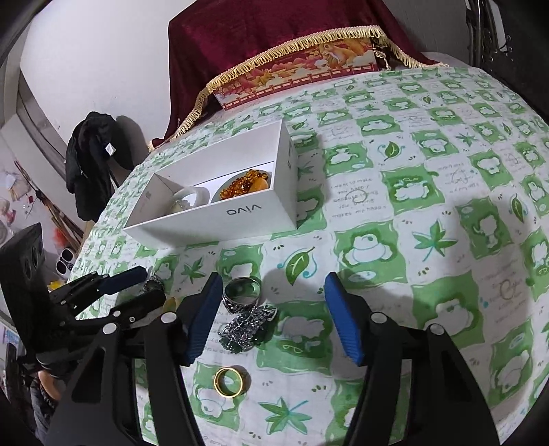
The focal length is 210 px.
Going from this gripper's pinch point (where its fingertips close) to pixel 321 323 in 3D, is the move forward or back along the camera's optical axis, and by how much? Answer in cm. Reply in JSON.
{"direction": "back", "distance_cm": 2.0}

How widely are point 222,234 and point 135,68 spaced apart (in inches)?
37.69

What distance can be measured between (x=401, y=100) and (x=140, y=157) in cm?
123.1

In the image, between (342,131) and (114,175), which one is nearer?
(342,131)

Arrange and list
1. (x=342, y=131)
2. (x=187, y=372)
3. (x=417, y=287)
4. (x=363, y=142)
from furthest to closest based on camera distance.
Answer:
(x=342, y=131)
(x=363, y=142)
(x=187, y=372)
(x=417, y=287)

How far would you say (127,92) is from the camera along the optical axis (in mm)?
668

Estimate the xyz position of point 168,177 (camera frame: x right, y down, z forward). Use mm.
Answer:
(-138, -62, 252)

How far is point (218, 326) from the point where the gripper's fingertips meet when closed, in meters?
0.053

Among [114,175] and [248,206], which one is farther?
[114,175]

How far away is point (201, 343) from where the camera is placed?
7.4 cm

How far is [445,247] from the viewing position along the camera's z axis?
0.097 metres

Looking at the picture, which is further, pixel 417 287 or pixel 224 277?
pixel 224 277

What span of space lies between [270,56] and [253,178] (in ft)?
1.167

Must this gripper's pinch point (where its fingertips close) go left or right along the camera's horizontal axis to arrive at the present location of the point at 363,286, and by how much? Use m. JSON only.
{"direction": "right", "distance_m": 0.052}

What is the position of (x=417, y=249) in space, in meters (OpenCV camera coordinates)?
(0.089, 0.016, 0.106)

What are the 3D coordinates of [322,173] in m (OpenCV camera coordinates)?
(0.044, -0.044, 0.178)

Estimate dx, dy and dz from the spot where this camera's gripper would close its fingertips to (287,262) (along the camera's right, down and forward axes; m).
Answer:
(0.009, -0.010, 0.014)

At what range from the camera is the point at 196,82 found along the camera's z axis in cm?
43.3

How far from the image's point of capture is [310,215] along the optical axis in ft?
0.520

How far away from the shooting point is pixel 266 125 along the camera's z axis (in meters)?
0.185

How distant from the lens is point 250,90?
1.427ft

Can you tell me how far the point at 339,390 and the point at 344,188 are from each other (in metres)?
0.141

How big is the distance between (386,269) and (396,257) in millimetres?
10

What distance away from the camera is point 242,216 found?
0.493ft

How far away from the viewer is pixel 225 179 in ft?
0.779

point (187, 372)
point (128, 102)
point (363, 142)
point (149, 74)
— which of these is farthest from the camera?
point (128, 102)

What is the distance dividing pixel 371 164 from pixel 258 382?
0.182 metres
